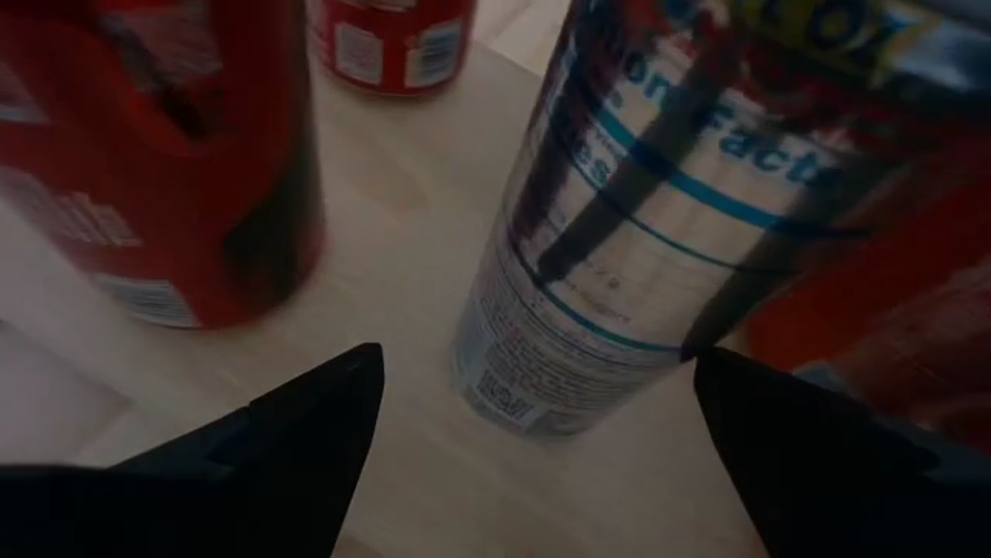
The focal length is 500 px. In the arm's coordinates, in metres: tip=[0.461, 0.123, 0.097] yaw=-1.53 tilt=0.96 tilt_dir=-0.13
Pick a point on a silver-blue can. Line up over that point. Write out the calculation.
Silver-blue can: at (651, 202)
Where the gripper would land: (545, 371)
Gap right in the image ≈ -0.001 m
Gap up in the image ≈ 0.001 m
Image right, in the arm's axes = (cos(yaw), sin(yaw)) = (cos(-1.53), sin(-1.53)) = (0.041, -0.999)
Image up, in the arm's axes = (-sin(yaw), cos(yaw)) = (0.999, 0.041)
Move = gap right × image right + gap up × image up = -0.001 × (0.041, -0.999) + 0.001 × (0.999, 0.041) = (0.001, 0.001) m
Target = tip + move = (0.461, 0.123) + (0.001, 0.001) = (0.462, 0.124) m
Length of the move = √(0.001² + 0.001²) = 0.001 m
Lined up to begin with (within 0.02 m)? 0.001 < 0.02, so yes
